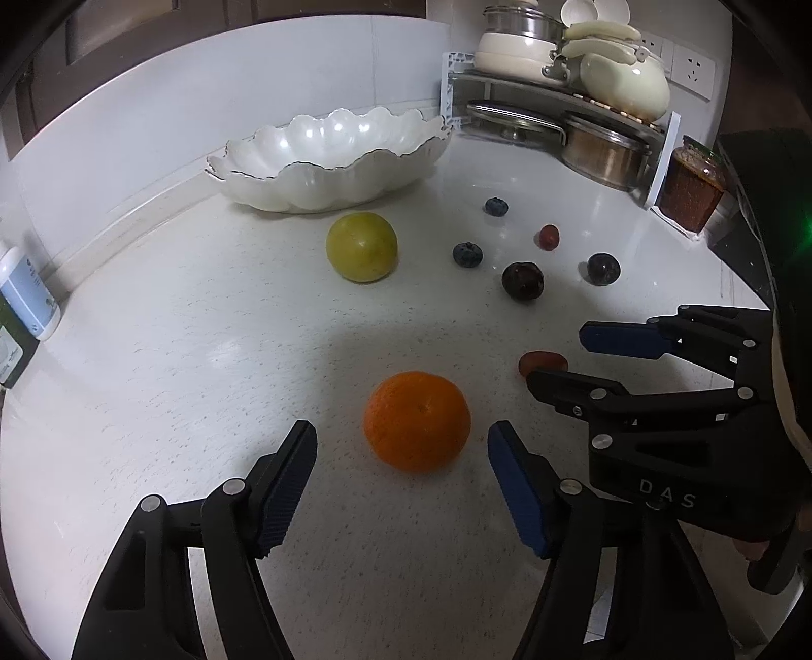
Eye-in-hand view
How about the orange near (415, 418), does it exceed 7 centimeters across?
No.
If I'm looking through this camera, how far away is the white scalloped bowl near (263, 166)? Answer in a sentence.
Relative to the camera, the white scalloped bowl near (263, 166) sits at a depth of 34.5 centimeters.
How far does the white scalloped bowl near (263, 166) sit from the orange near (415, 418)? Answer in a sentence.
The orange near (415, 418) and the white scalloped bowl near (263, 166) are 40.3 centimeters apart.
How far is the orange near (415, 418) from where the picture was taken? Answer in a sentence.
The orange near (415, 418) lies at roughly 11.9 centimeters from the camera.
